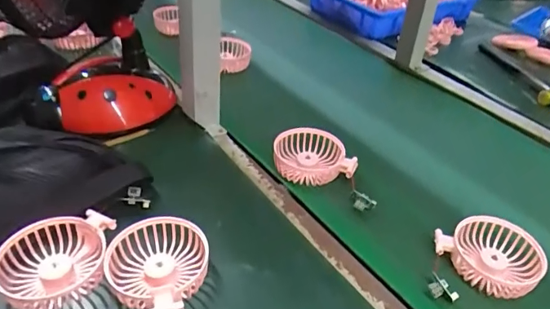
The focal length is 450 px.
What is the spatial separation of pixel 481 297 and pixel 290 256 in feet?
0.63

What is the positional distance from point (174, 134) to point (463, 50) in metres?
0.64

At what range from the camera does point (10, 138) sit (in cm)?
48.6

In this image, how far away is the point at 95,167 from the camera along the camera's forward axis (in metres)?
0.49

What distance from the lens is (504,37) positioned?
935 mm

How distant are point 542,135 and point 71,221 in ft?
2.19

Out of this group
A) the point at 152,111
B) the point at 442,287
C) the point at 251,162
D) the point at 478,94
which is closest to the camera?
the point at 442,287

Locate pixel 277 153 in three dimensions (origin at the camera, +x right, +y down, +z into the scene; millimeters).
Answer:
(3, -1, 556)

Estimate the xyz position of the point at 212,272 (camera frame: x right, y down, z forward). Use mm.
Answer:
(-59, 112, 440)

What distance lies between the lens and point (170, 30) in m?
0.89

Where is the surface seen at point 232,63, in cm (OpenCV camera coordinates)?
(-7.2, -15.8, 78.1)

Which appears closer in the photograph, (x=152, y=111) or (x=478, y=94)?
(x=152, y=111)

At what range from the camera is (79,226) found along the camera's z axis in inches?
17.19

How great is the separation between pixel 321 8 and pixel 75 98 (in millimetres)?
628

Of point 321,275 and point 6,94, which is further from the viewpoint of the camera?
point 6,94

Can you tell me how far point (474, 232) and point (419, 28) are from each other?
0.44 meters

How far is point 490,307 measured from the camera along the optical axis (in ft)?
1.44

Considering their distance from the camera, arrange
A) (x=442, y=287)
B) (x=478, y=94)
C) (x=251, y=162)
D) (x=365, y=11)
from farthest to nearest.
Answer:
(x=365, y=11) > (x=478, y=94) > (x=251, y=162) > (x=442, y=287)

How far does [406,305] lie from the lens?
436 mm

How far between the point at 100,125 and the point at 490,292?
50.6 centimetres

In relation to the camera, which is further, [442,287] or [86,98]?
[86,98]

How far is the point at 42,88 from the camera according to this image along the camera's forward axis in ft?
1.99

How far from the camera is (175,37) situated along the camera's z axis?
89.1 cm
